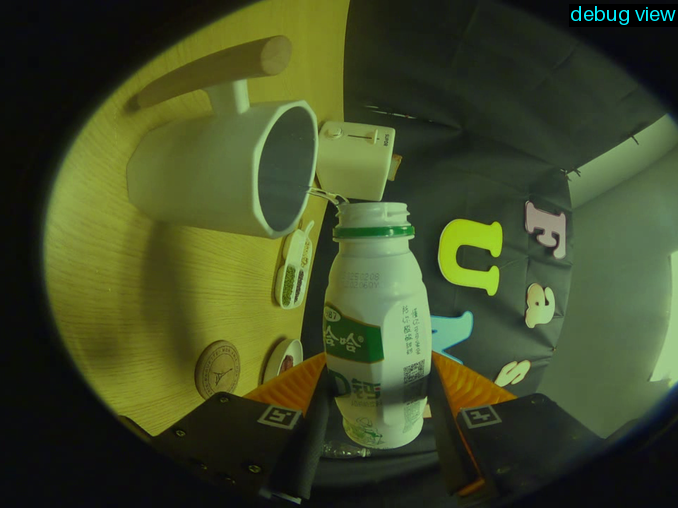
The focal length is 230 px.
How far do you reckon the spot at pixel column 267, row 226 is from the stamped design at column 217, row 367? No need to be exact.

10 in

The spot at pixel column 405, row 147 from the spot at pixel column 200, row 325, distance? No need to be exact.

40 in

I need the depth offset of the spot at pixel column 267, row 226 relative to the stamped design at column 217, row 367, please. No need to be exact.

-5 in

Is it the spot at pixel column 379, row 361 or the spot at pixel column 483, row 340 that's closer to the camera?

the spot at pixel column 379, row 361

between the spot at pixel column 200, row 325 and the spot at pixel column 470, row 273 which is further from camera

the spot at pixel column 470, row 273

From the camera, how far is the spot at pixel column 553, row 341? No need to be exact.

29 in

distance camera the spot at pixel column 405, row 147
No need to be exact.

35 in

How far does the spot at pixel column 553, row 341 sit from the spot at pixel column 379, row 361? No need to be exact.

53 in

